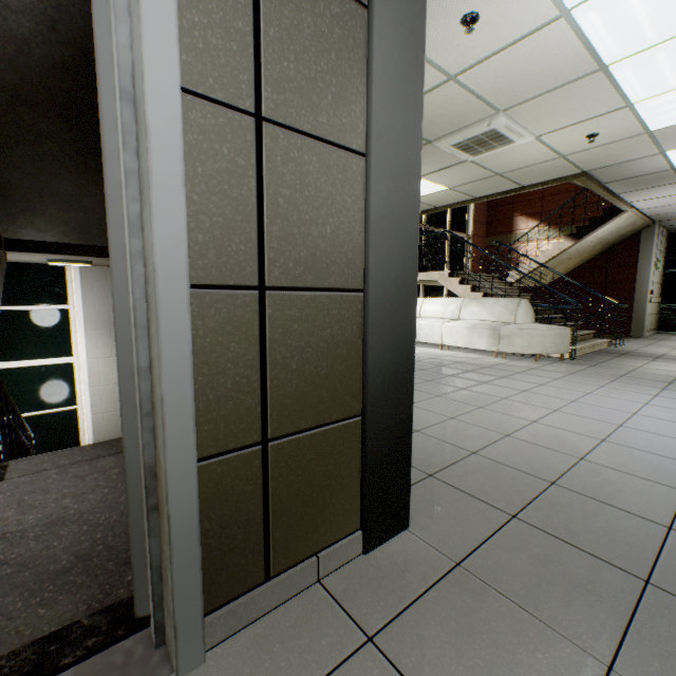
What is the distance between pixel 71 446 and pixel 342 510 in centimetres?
669

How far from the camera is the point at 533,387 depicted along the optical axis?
13.8 ft

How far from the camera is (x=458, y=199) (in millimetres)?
7527

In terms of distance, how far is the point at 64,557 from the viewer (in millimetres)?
1408

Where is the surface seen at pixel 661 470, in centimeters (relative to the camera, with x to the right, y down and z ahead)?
(207, 85, 216)

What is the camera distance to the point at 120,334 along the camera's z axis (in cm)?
102

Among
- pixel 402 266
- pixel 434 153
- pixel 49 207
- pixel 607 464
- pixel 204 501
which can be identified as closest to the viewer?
pixel 204 501

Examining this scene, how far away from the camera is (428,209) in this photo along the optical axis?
8.41 meters

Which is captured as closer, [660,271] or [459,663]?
[459,663]

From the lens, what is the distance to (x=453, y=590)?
1.26 meters

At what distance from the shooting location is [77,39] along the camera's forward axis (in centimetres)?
244

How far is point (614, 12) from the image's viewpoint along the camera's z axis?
261cm

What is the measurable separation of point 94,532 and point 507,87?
498 centimetres

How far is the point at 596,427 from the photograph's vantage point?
2889 millimetres

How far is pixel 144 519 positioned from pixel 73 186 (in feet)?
12.4

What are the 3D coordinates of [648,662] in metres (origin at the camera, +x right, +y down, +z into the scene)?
(0.93, 0.97, 1.01)

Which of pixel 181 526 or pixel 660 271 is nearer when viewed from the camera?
pixel 181 526

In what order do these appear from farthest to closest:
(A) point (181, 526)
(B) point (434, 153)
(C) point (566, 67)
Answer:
1. (B) point (434, 153)
2. (C) point (566, 67)
3. (A) point (181, 526)

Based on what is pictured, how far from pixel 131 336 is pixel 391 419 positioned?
3.36ft

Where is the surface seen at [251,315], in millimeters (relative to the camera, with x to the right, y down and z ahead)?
(-266, -70, 1045)

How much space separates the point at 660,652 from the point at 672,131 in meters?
6.07

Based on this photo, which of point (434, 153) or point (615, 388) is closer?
point (615, 388)

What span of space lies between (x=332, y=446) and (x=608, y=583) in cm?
118
